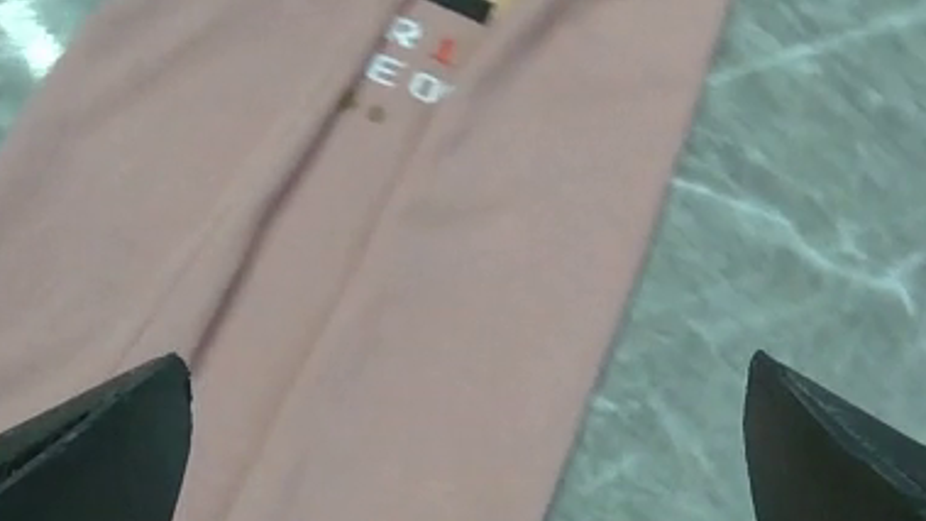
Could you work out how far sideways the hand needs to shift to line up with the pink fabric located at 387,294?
Left by 40 mm.

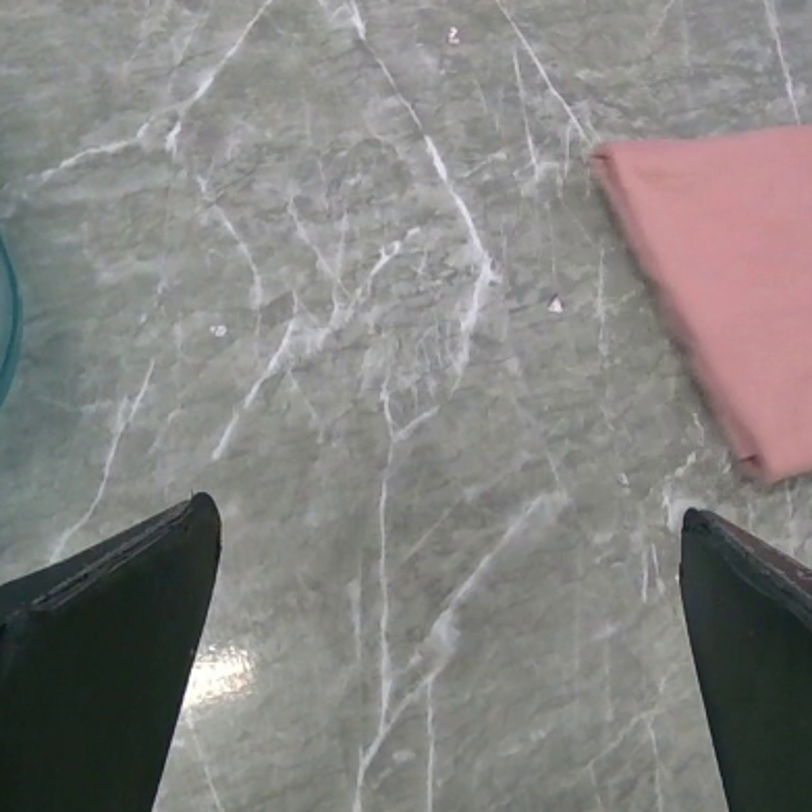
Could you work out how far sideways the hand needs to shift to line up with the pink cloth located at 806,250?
Right by 199 mm.

